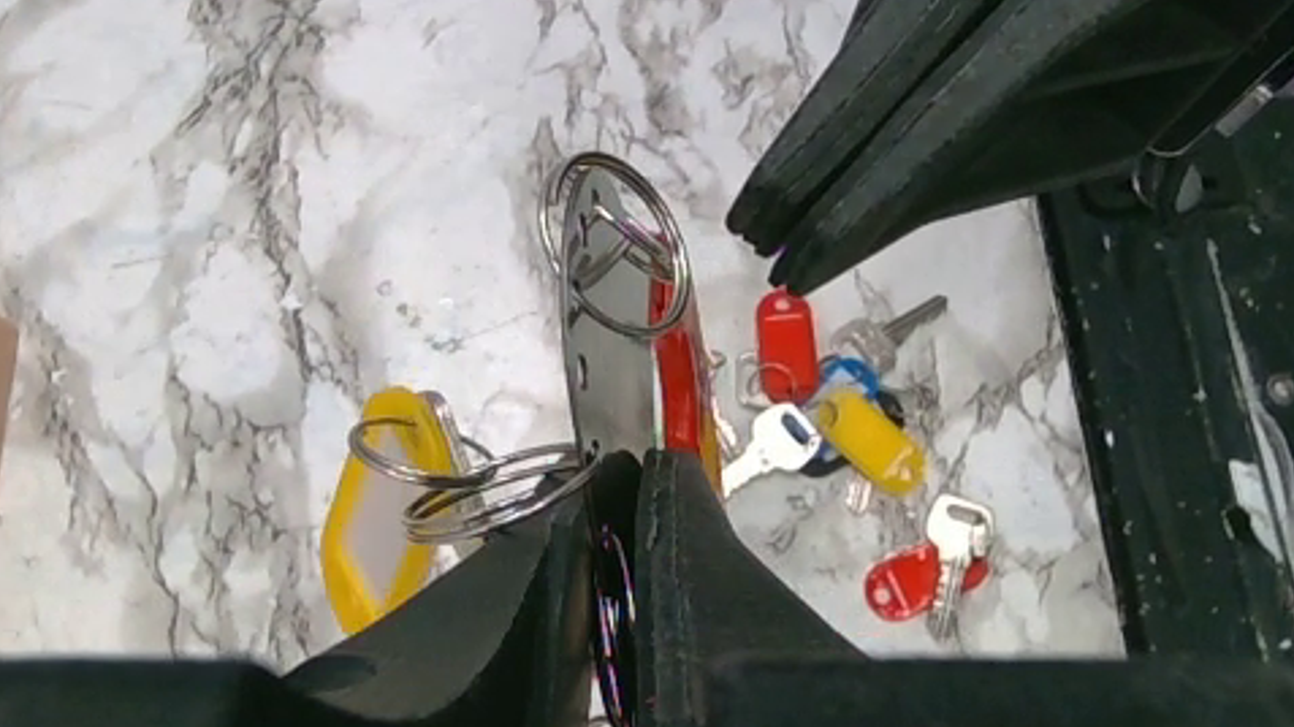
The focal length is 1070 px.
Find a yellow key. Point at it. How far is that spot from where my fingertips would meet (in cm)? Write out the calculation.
Where the fingertips would meet: pixel (625, 475), depth ≈ 14.9 cm
Yellow key: pixel (880, 451), depth ≈ 40.2 cm
Forward = object depth - fingertip depth = 40.2 - 14.9 = 25.3 cm
Right of the fingertips ≈ 8.4 cm
Down from the fingertips ≈ 2.3 cm
Distance = sqrt(forward^2 + right^2 + down^2) = sqrt(25.3^2 + 8.4^2 + 2.3^2) = 26.8 cm
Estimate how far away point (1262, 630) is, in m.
0.395
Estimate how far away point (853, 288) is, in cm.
43.5
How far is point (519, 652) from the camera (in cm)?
8.2
